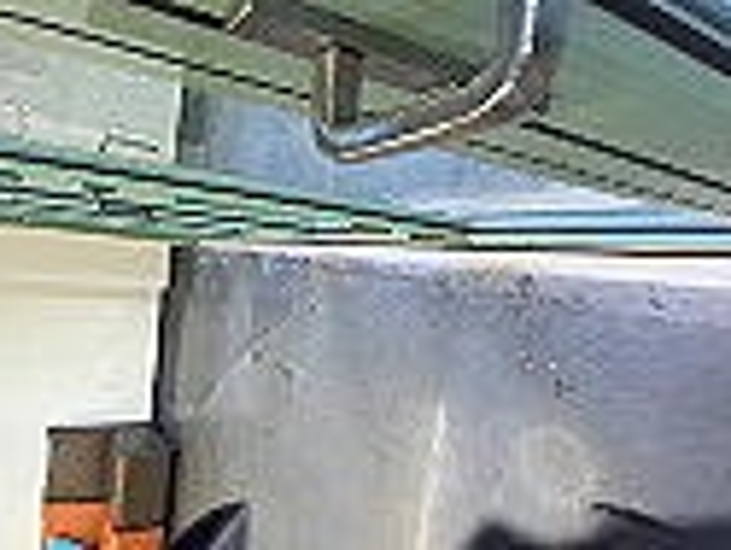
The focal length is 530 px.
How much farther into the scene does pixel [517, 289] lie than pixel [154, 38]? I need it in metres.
approx. 1.19 m
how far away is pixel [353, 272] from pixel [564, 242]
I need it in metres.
approx. 1.00 m
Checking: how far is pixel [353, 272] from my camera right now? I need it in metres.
approx. 2.15 m
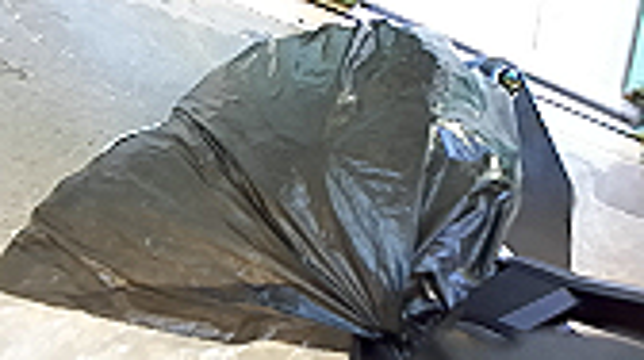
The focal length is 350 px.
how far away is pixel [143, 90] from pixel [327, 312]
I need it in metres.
approx. 0.68 m
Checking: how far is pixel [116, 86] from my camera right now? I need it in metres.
approx. 0.66 m
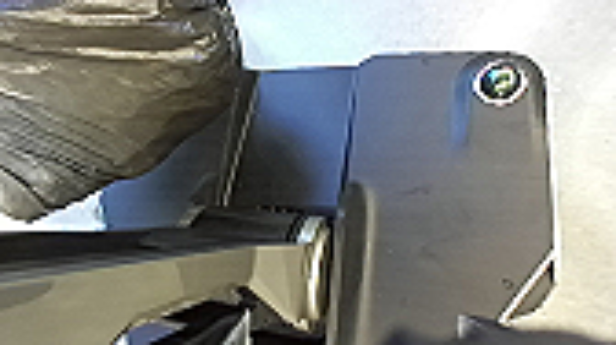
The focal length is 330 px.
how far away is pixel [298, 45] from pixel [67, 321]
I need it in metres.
approx. 0.76 m
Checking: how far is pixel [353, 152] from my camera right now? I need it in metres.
approx. 0.42 m
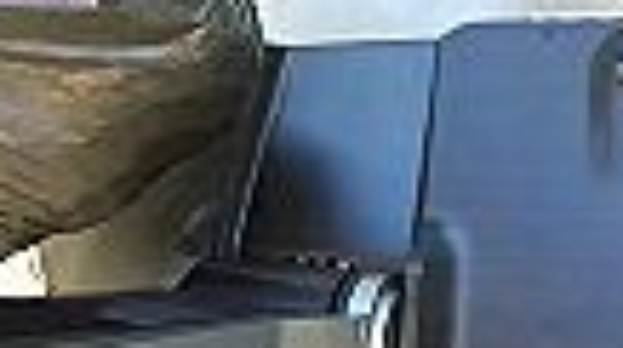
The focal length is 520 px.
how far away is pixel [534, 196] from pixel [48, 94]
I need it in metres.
approx. 0.34 m
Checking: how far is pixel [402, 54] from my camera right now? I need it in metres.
approx. 0.50 m
